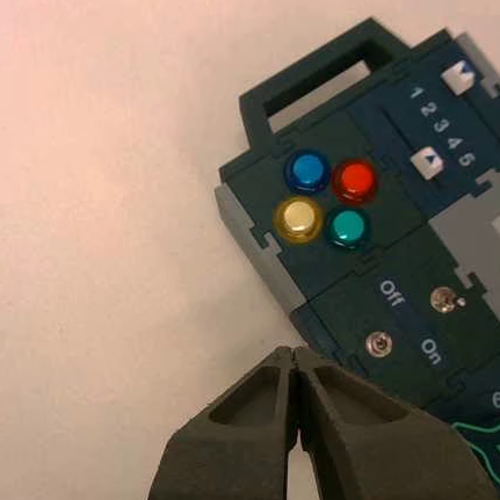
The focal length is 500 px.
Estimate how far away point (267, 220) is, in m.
0.325
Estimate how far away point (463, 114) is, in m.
0.337
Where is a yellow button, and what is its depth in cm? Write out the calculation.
Position in the image: (297, 219)
Endpoints: (274, 219), (321, 219)
Size in pixels = 321 - 274 = 47 px
True size ~ 3.0 cm
Depth = focal length * true size / size in pixels = 500 * 3.0 / 47 = 31.9 cm
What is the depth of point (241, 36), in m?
0.426
